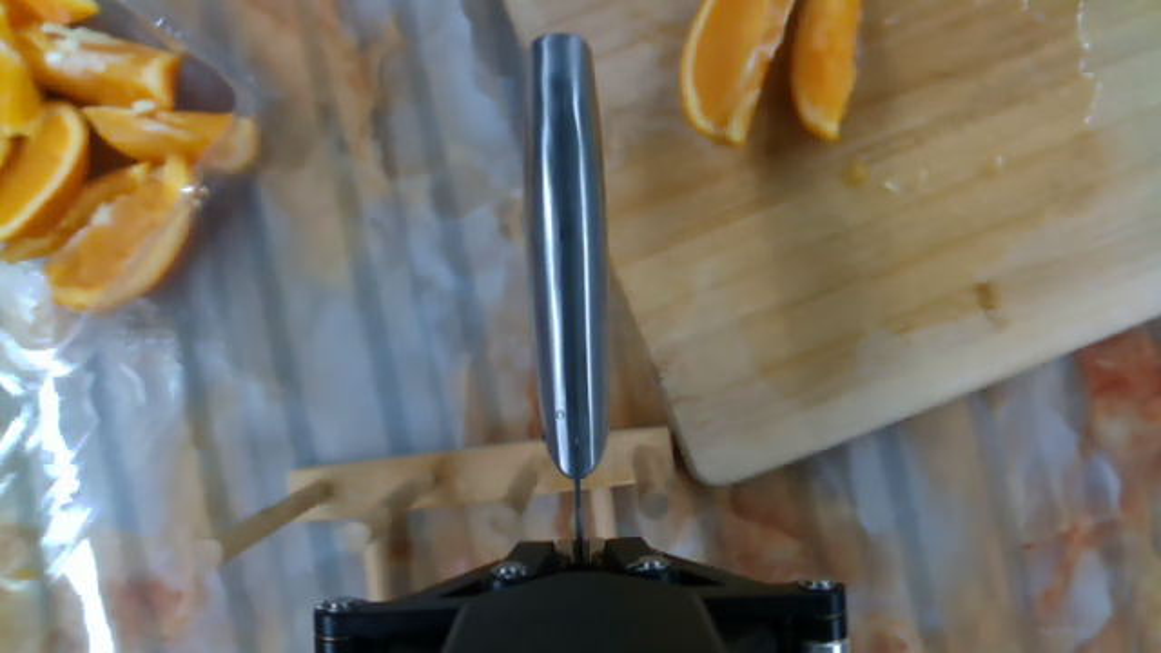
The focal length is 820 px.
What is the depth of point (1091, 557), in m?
0.343
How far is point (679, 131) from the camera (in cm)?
33.0
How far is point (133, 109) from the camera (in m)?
0.320
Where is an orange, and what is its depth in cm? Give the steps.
Location: (722, 109)
Edges: (684, 44), (764, 73)
Apparent span = sqrt((764 - 684)^2 + (73 - 44)^2) = 85 px
Physical span: about 3.4 cm
Distance = focal length * physical span / apparent span = 820 * 3.4 / 85 = 32.8 cm
